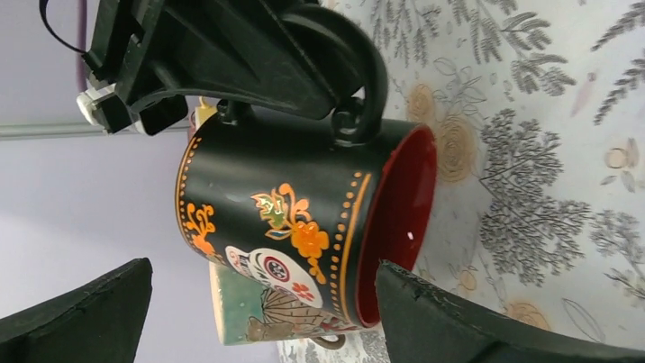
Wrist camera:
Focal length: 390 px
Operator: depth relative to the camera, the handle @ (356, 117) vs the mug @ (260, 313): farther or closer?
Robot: Closer.
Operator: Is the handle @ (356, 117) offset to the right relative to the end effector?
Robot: Yes.
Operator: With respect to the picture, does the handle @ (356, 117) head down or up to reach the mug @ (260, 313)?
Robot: Down.
